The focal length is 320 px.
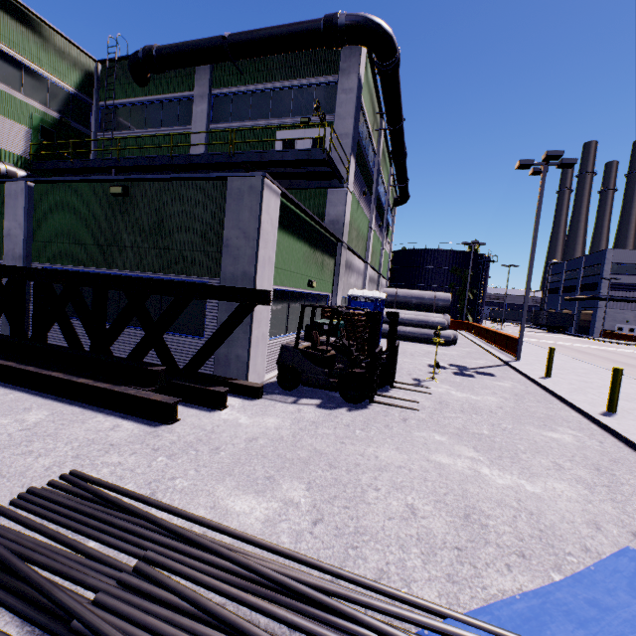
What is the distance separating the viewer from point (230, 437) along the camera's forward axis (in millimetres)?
5223

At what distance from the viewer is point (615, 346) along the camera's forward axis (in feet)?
125

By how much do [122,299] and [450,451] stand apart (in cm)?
914

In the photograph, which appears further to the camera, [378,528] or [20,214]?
[20,214]

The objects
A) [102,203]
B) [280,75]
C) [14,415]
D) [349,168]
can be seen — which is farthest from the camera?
[280,75]

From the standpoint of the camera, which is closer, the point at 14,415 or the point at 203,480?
the point at 203,480

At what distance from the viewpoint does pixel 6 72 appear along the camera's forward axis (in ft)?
50.2

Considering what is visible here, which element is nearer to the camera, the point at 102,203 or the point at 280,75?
the point at 102,203

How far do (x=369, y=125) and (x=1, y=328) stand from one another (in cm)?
1958

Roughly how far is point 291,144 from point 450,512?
53.6 feet

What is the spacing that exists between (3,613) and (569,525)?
5.50 meters

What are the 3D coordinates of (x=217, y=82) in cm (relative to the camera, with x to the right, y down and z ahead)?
(-534, -1244, 1683)

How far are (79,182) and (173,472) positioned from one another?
9336 millimetres

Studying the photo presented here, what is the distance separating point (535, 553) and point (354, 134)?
15.9m

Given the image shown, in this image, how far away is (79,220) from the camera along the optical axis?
368 inches

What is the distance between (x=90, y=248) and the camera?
9.25m

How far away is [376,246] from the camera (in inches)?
1062

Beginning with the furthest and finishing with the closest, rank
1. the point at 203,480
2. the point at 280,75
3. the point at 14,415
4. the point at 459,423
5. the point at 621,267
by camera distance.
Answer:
the point at 621,267 > the point at 280,75 > the point at 459,423 > the point at 14,415 > the point at 203,480

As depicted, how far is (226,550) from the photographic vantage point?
2762 millimetres

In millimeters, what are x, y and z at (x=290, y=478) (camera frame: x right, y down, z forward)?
(-364, 2137, 4234)

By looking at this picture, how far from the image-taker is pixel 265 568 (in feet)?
8.53

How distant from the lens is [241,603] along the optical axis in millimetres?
2344

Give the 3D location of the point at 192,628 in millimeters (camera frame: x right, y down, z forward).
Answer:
(-827, 2043, 2092)
